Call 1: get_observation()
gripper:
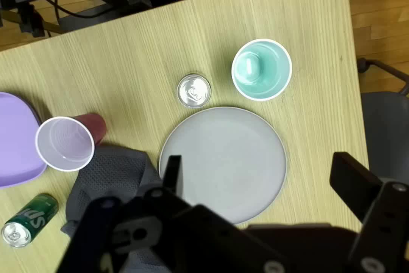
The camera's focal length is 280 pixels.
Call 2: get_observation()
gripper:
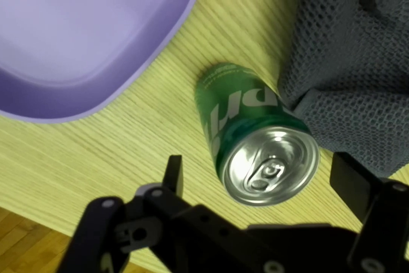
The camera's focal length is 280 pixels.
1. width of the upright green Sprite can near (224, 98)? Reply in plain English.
It's about 5.1 cm across.
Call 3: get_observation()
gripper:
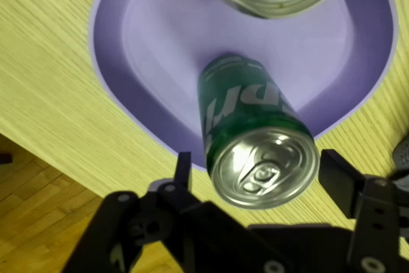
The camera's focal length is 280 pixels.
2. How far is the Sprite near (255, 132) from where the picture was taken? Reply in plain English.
Somewhere near 12.8 cm.
